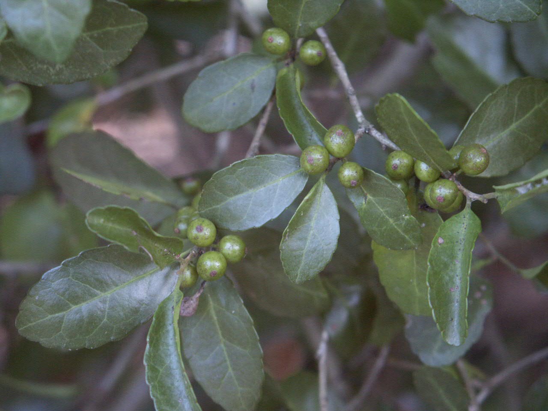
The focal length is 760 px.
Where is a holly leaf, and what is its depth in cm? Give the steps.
Location: (94, 299)
Endpoints: (16, 325), (176, 267)
Size in pixels = √((176 − 16)² + (325 − 267)²) = 170 px
True size ≈ 3.2 cm
Distance = focal length × true size ÷ size in pixels = 760 × 3.2 ÷ 170 = 14.3 cm
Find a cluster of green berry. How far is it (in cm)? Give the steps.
Location: (205, 241)
Endpoints: (184, 181), (218, 278)
Size in pixels = √((218 − 184)² + (278 − 181)²) = 103 px
True size ≈ 2.0 cm
Distance = focal length × true size ÷ size in pixels = 760 × 2.0 ÷ 103 = 14.8 cm
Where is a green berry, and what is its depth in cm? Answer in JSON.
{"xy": [339, 141], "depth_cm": 14.0}
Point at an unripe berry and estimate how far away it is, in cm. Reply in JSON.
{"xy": [473, 159], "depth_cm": 13.5}
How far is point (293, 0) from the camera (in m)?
0.149
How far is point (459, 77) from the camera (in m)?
0.199
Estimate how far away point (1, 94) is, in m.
0.177
